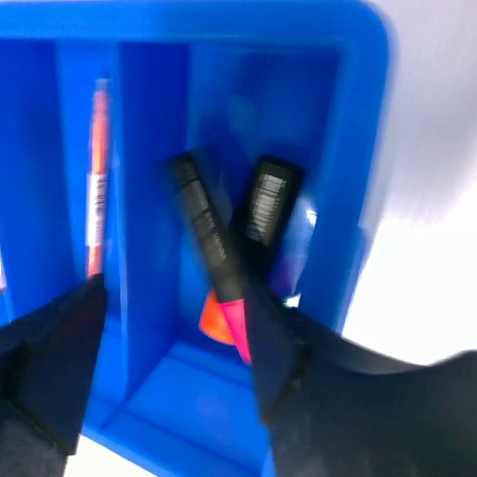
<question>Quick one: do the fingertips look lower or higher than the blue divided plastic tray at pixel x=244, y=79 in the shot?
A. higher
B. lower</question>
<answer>B.</answer>
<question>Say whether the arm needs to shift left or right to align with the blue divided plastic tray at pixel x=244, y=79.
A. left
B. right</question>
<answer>B.</answer>
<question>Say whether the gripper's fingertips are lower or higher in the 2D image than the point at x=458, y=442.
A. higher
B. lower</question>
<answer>A.</answer>
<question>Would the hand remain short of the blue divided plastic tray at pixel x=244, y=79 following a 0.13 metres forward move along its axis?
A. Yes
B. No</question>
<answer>B.</answer>
